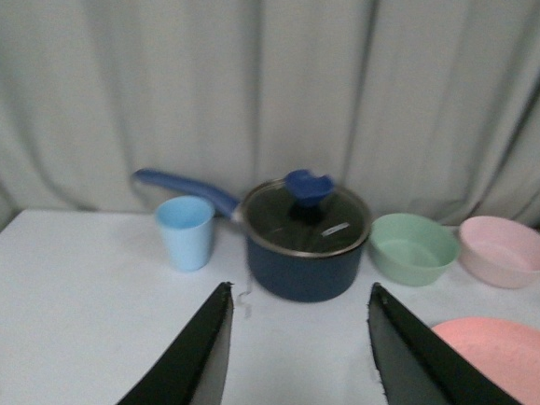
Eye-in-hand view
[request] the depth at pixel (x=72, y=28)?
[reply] About 413 mm.
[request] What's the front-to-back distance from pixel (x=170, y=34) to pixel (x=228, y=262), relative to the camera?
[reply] About 114 mm.
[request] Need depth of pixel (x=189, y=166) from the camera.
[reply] About 537 mm.
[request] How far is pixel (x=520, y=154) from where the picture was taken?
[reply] About 519 mm.
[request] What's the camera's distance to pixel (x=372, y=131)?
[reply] About 490 mm.
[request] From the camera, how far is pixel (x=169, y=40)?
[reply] About 426 mm.
